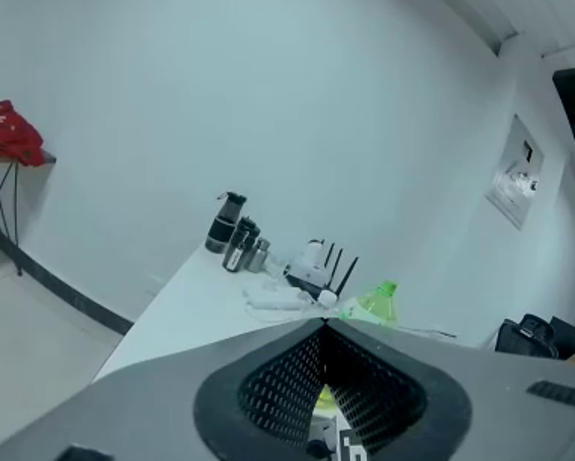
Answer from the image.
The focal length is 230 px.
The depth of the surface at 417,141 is one hundred four centimetres.
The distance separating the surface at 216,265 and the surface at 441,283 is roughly one hundred six centimetres.
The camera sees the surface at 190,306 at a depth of fifty-six centimetres.
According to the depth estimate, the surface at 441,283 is one hundred centimetres from the camera.
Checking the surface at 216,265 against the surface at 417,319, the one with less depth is the surface at 216,265.
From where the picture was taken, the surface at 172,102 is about ninety-one centimetres away.
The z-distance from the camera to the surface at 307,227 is one hundred eleven centimetres.
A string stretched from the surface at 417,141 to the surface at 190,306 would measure one hundred twenty-five centimetres.
